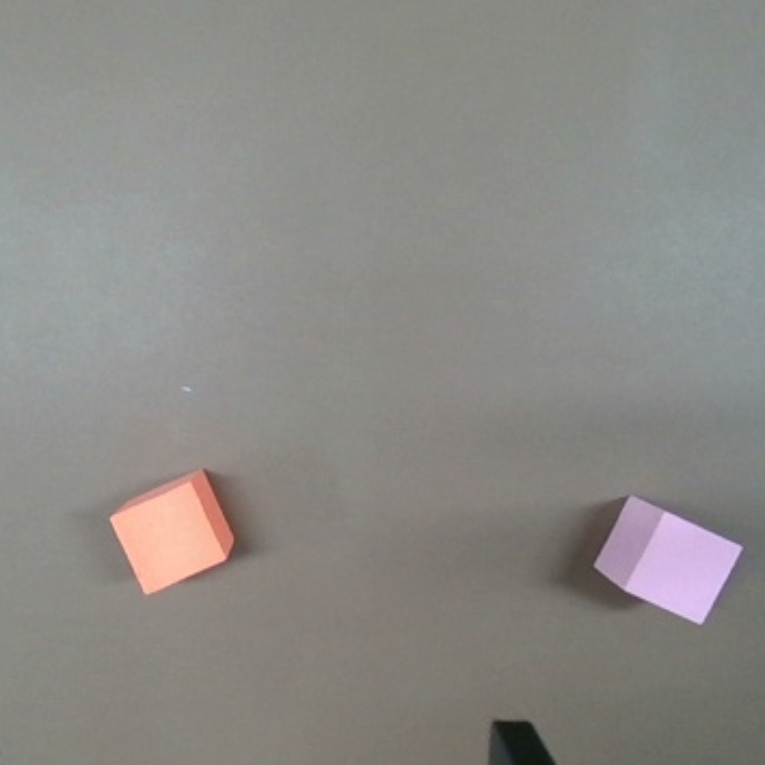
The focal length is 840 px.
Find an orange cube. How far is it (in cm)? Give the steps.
Pixel: (171, 528)
Edges: (155, 490), (192, 574)
Size in pixels = √((192 - 155)² + (574 - 490)²) = 92 px
Physical size ≈ 6.2 cm
Distance = focal length · physical size / size in pixels = 840 · 6.2 / 92 = 56.6 cm
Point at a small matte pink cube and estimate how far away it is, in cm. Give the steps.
Pixel: (662, 556)
Edges: (648, 599), (685, 521)
Size in pixels = √((685 - 648)² + (599 - 521)²) = 86 px
Physical size ≈ 5.8 cm
Distance = focal length · physical size / size in pixels = 840 · 5.8 / 86 = 56.7 cm
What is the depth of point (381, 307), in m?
0.609
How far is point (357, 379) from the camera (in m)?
0.616
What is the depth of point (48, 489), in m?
0.631
